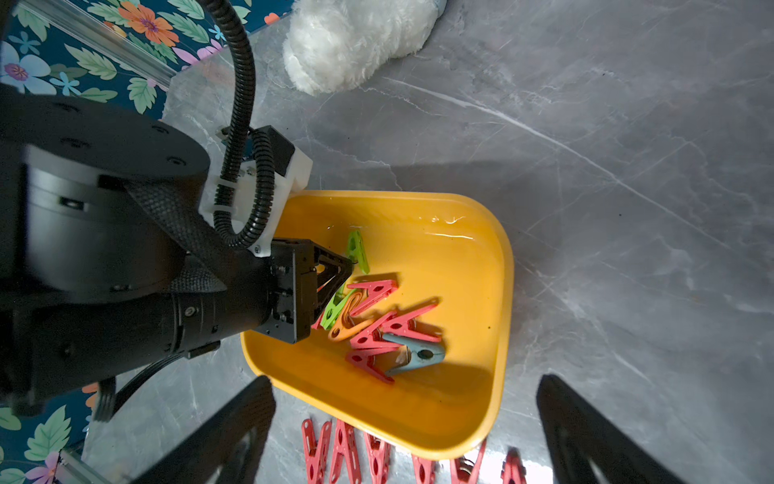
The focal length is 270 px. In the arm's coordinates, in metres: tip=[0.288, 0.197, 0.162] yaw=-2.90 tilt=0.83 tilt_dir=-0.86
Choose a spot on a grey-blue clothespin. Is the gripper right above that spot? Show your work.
Grey-blue clothespin: at (425, 353)
Going straight down, the gripper lands at: (478, 347)
Error right in the image ≈ -0.044 m
Error up in the image ≈ -0.007 m
Image right, in the arm's axes = (cos(yaw), sin(yaw)) = (cos(-2.90), sin(-2.90)) = (-0.971, -0.239)
Image up, in the arm's axes = (-sin(yaw), cos(yaw)) = (0.239, -0.971)
Move = error right × image right + error up × image up = -0.044 × (-0.971, -0.239) + (-0.007) × (0.239, -0.971) = (0.041, 0.017) m
New position = tip + move = (0.288, 0.197) + (0.041, 0.017) = (0.329, 0.214) m
Distance to move = √(0.041² + 0.017²) = 0.044 m
Lined up (within 0.02 m)? 0.044 ≥ 0.02, so no
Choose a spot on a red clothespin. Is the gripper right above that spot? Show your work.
Red clothespin: at (315, 452)
Going straight down, the gripper lands at: (478, 347)
Error right in the image ≈ -0.160 m
Error up in the image ≈ -0.099 m
Image right, in the arm's axes = (cos(yaw), sin(yaw)) = (cos(-2.90), sin(-2.90)) = (-0.971, -0.239)
Image up, in the arm's axes = (-sin(yaw), cos(yaw)) = (0.239, -0.971)
Move = error right × image right + error up × image up = -0.160 × (-0.971, -0.239) + (-0.099) × (0.239, -0.971) = (0.132, 0.134) m
New position = tip + move = (0.288, 0.197) + (0.132, 0.134) = (0.420, 0.331) m
Distance to move = √(0.132² + 0.134²) = 0.188 m
Lined up (within 0.02 m)? 0.188 ≥ 0.02, so no
